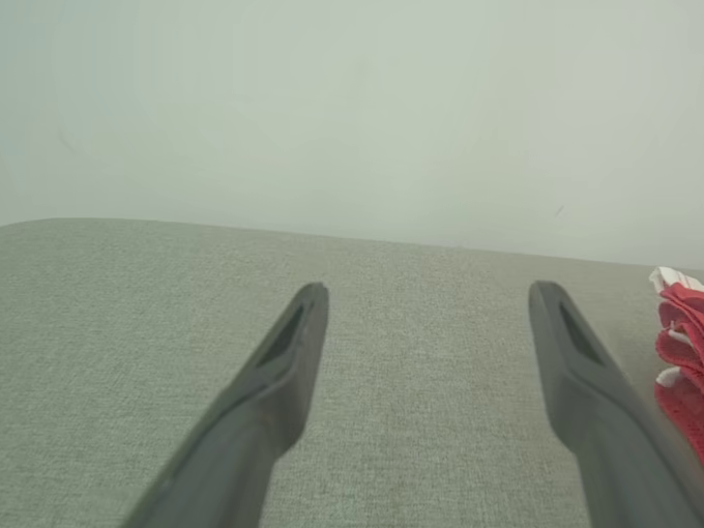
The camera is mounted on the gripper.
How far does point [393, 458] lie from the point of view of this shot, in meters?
0.238 meters
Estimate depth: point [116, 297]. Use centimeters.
35.5 centimeters
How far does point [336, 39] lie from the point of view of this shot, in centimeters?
55.8 centimeters
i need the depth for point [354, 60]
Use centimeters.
56.5 centimeters
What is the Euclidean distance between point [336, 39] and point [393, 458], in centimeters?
46.6 centimeters
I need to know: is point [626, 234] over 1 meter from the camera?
No
